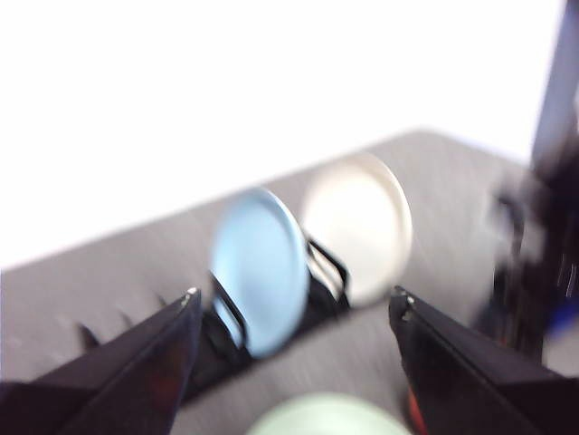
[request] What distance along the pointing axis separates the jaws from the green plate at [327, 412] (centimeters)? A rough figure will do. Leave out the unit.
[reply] 24
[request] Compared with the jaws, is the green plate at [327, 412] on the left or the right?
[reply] right
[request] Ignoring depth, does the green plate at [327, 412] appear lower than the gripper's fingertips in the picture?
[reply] yes
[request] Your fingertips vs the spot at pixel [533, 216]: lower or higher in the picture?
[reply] lower
